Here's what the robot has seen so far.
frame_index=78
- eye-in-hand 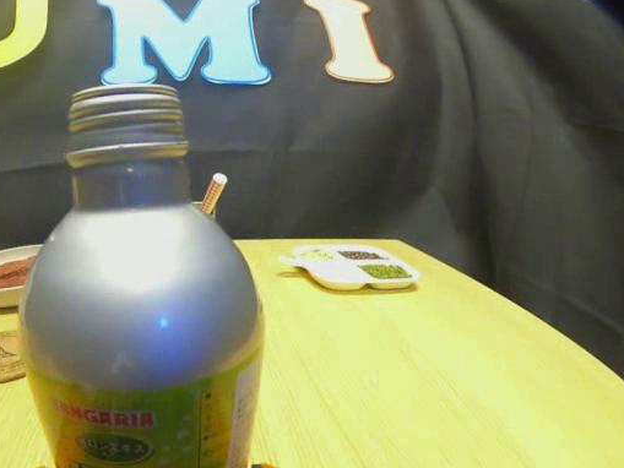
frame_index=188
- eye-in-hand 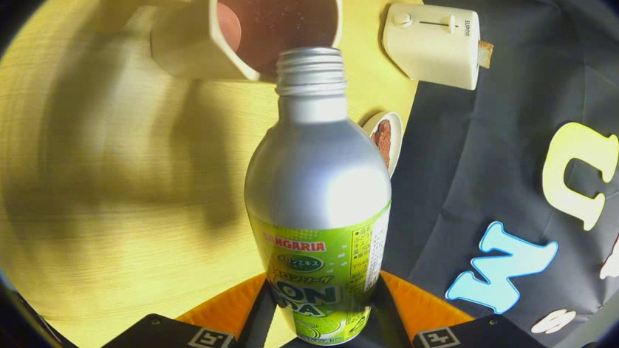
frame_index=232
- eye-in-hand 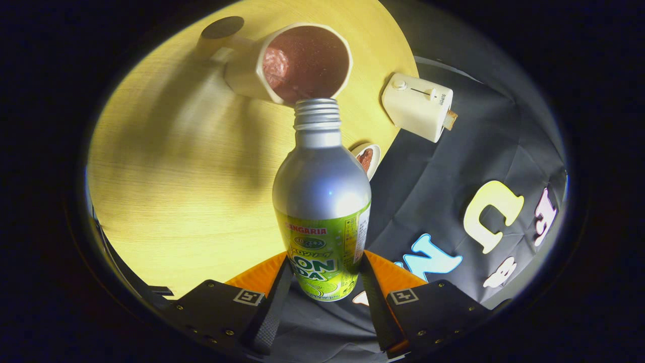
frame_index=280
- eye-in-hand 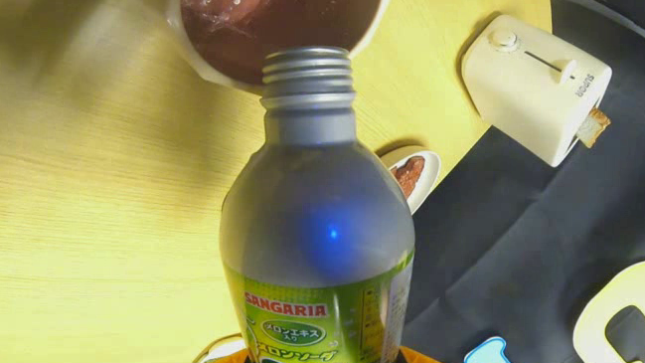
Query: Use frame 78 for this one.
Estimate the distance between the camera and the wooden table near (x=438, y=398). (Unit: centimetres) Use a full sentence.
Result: Looking through the camera, the wooden table near (x=438, y=398) is about 28.0 centimeters away.
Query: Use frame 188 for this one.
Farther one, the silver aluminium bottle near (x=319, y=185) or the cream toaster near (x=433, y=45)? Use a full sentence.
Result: Between the silver aluminium bottle near (x=319, y=185) and the cream toaster near (x=433, y=45), the object deeper in the scene is the cream toaster.
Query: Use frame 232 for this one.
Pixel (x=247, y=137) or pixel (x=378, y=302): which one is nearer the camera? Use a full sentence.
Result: Depth-wise, of pixel (x=247, y=137) and pixel (x=378, y=302), the nearer is pixel (x=378, y=302).
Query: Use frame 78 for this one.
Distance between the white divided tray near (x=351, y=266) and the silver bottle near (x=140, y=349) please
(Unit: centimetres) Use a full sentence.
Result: The distance separating the white divided tray near (x=351, y=266) and the silver bottle near (x=140, y=349) is roughly 47.2 centimeters.
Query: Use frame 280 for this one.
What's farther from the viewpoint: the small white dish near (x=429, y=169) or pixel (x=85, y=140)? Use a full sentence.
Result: As for the small white dish near (x=429, y=169) and pixel (x=85, y=140), the farther away is the small white dish near (x=429, y=169).
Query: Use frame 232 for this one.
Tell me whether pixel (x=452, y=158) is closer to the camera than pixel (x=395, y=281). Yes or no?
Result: No
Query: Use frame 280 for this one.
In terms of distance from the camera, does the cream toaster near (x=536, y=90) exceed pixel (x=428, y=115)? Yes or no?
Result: No
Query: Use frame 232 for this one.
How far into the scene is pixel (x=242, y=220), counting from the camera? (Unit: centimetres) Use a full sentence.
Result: By my estimate, pixel (x=242, y=220) is 30.6 centimeters from the camera.
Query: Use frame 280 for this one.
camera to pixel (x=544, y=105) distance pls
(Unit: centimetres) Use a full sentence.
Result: Pixel (x=544, y=105) is at a depth of 30.7 centimeters.
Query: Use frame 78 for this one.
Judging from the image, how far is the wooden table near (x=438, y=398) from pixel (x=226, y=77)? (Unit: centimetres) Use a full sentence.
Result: A straight line from the wooden table near (x=438, y=398) to pixel (x=226, y=77) would be 68.1 centimeters long.
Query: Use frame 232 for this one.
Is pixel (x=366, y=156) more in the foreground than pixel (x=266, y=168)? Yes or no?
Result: No
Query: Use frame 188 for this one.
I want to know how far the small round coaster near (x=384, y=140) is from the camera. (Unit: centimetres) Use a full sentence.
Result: The distance from the camera to the small round coaster near (x=384, y=140) is 49.1 centimeters.
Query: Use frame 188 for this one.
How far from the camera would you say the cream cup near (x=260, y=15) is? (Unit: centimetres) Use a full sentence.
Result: The z-distance from the camera to the cream cup near (x=260, y=15) is 16.6 centimeters.
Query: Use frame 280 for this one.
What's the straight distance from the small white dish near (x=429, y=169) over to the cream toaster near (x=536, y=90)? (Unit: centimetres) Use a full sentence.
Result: As the crow flies, the small white dish near (x=429, y=169) to the cream toaster near (x=536, y=90) is 24.8 centimeters.
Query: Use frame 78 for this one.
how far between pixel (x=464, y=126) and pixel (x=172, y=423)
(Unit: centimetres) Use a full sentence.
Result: The segment joining pixel (x=464, y=126) and pixel (x=172, y=423) has a length of 88.7 centimeters.
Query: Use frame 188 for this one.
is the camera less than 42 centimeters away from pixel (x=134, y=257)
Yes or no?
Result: Yes
